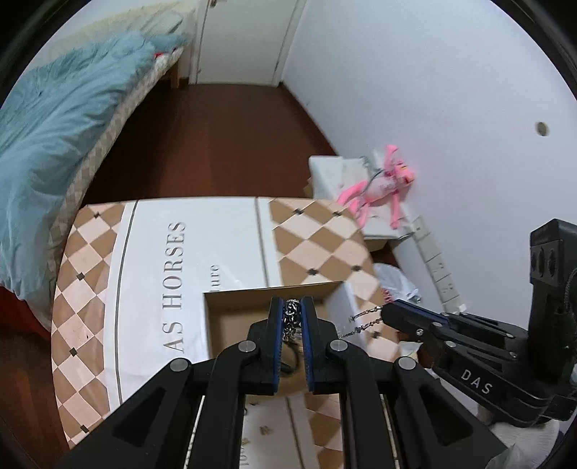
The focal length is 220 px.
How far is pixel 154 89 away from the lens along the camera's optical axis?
142.1 cm

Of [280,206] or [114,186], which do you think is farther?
[114,186]

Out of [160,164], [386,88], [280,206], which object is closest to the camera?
[280,206]

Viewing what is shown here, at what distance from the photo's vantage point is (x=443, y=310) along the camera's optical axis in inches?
26.94

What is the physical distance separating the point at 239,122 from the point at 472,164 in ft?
4.547

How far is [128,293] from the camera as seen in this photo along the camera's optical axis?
248 mm

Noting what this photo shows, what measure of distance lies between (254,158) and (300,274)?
995mm

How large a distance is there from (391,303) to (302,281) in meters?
0.191

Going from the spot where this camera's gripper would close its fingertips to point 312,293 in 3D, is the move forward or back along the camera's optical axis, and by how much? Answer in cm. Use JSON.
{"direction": "forward", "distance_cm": 15.7}

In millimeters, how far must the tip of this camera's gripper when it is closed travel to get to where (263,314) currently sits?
175

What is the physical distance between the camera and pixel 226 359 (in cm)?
6.7

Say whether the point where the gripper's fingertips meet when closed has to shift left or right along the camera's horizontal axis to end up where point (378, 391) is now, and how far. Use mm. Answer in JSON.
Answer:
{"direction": "right", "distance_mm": 26}

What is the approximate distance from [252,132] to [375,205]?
92.6 centimetres

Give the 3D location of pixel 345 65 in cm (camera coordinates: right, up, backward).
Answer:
(33.2, 107.7, -97.7)

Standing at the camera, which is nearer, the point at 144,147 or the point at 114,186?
the point at 114,186

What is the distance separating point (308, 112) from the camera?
59.35 inches

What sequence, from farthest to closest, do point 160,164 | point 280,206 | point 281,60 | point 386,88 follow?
point 281,60 → point 160,164 → point 386,88 → point 280,206

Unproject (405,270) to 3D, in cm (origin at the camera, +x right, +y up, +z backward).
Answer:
(50.6, -11.1, -87.4)

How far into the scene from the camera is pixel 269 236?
36.4 centimetres

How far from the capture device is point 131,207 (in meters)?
0.316

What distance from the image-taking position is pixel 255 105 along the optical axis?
1537 millimetres

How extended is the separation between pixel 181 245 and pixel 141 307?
0.375 feet

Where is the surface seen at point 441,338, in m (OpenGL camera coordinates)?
(0.092, -0.056, -0.102)

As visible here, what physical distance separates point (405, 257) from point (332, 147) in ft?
2.710

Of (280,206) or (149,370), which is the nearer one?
(149,370)

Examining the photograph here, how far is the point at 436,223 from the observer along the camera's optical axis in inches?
27.52

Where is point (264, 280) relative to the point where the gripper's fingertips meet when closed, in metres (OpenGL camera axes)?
(-0.037, -0.017, -0.191)
